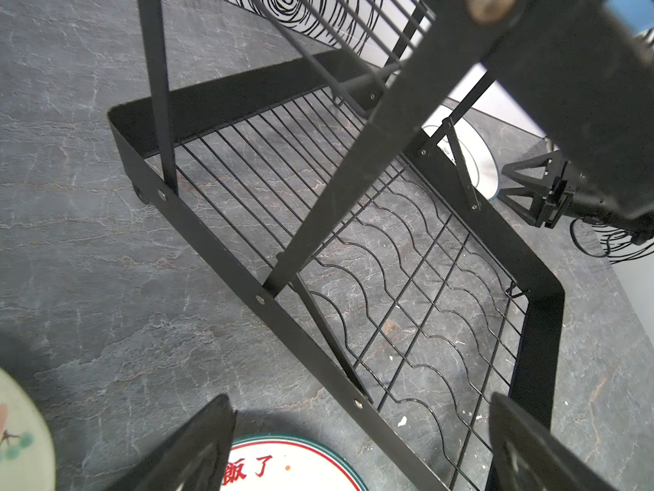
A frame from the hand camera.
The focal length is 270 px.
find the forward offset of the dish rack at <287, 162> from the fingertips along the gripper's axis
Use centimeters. Looks like 25.6 centimetres.
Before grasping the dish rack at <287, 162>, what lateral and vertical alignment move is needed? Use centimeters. Just 8.5 centimetres to the left and 2.8 centimetres up.
